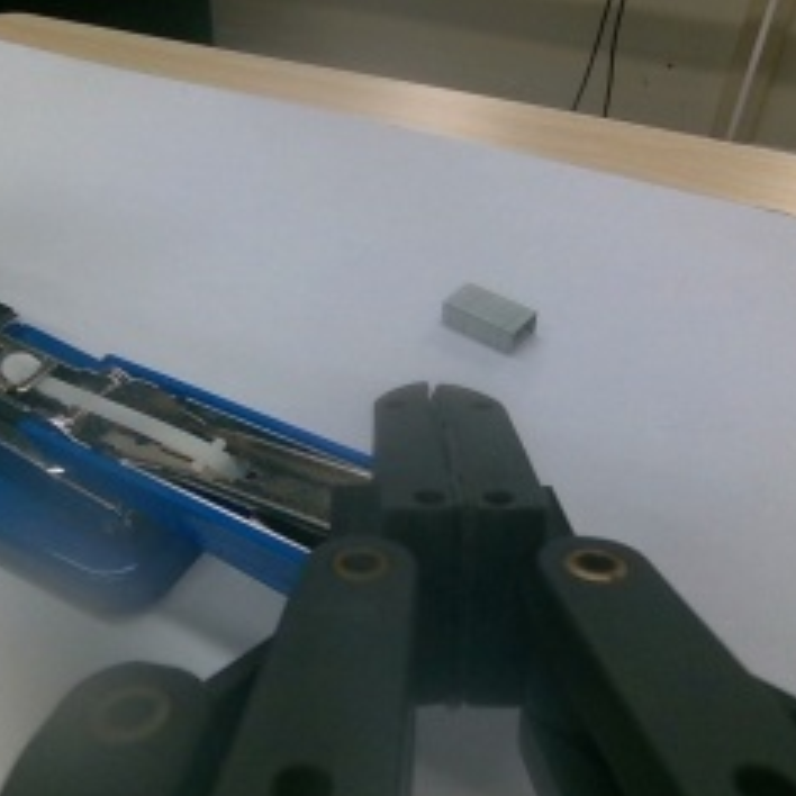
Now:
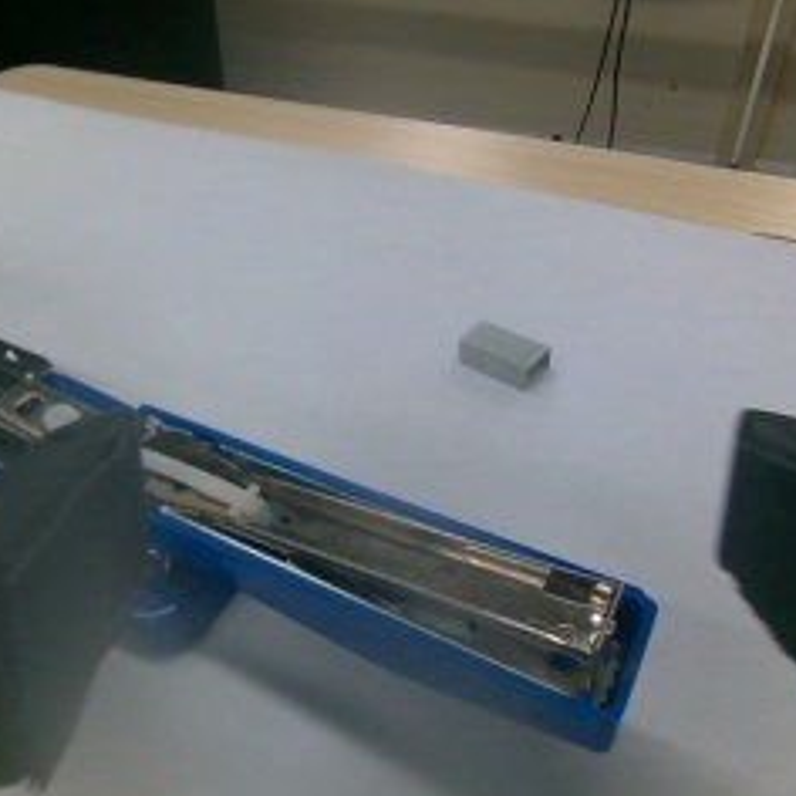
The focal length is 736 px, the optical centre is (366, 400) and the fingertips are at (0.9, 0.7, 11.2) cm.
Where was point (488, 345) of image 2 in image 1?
[472, 308]
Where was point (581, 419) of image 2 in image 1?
[567, 386]
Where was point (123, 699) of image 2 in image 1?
[77, 659]
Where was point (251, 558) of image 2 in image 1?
[214, 514]
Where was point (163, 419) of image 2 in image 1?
[127, 370]
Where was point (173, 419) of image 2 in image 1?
[138, 370]
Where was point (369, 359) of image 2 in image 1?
[349, 318]
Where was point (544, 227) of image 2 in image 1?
[536, 190]
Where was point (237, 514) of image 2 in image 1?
[202, 469]
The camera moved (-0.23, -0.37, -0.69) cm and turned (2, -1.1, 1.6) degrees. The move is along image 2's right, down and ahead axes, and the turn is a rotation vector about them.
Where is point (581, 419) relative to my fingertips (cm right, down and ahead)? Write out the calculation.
In image 1: (567, 386)
Lens distortion: small
Without the rotation = (567, 386) rotated by (-2, 1.1, -1.6) degrees = (582, 406)
Shift in y = 406 - 419 = -13 px
Pixels from centre = 406 - 400 = 6 px
Depth = (focal length * move down - pixels from centre * move ahead) / shift = (736 * (-0.37) - 6 * (-0.69)) / (-13) = (-272.32 - (-4.14)) / (-13) = -268.18 / (-13) = 20.6 cm
Right of the camera = (x - centre x) * depth / focal length = (581 - 366) * 20.6 / 736 = 6.0 cm
Down from the camera = (y - centre y) * depth / focal length = (419 - 400) * 20.6 / 736 = 0.5 cm
Offset = (right, down, depth) - fingertips = (6.0, 0.5, 20.6) - (0.9, 0.7, 11.2) = (5.1, -0.2, 9.4) cm
If I closed now, would that point be between the fingertips? no
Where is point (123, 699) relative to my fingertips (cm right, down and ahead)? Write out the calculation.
In image 1: (77, 659)
Lens distortion: small
Without the rotation = (77, 659) rotated by (-2, 1.1, -1.6) degrees = (97, 694)
Shift in x = 97 - 123 = -26 px
Pixels from centre = 97 - 366 = -269 px
Depth = (focal length * move right - pixels from centre * move ahead) / shift = (736 * (-0.23) - (-269) * (-0.69)) / (-26) = (-169.28 - 185.61) / (-26) = -354.89 / (-26) = 13.6 cm
Right of the camera = (x - centre x) * depth / focal length = (123 - 366) * 13.6 / 736 = -4.5 cm
Down from the camera = (y - centre y) * depth / focal length = (699 - 400) * 13.6 / 736 = 5.5 cm
Offset = (right, down, depth) - fingertips = (-4.5, 5.5, 13.6) - (0.9, 0.7, 11.2) = (-5.4, 4.8, 2.4) cm
If I closed now, would that point be between the fingertips? no
